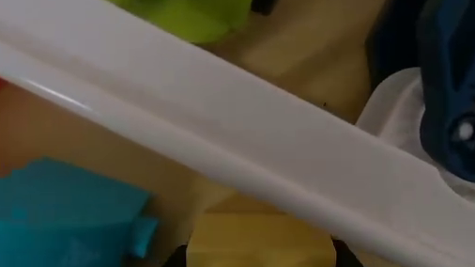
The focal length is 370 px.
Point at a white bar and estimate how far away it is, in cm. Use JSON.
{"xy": [232, 123], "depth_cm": 5.3}
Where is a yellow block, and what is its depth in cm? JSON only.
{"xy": [259, 266], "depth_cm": 7.3}
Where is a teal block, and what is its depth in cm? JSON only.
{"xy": [40, 250], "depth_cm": 6.7}
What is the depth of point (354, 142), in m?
0.054
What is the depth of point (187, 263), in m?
0.076
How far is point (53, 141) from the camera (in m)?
0.097
